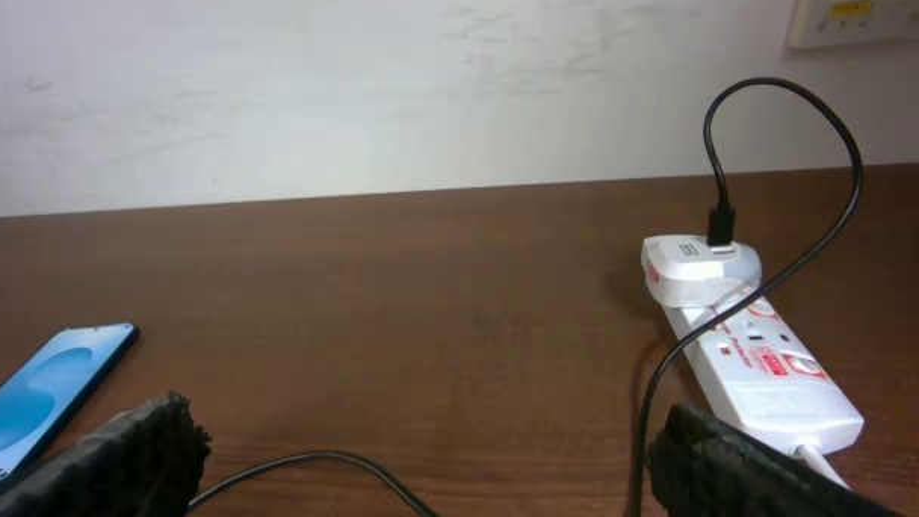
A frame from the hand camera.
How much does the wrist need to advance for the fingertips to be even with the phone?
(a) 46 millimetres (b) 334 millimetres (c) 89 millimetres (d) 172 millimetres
(d) 172 millimetres
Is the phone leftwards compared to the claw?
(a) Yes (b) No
(a) Yes
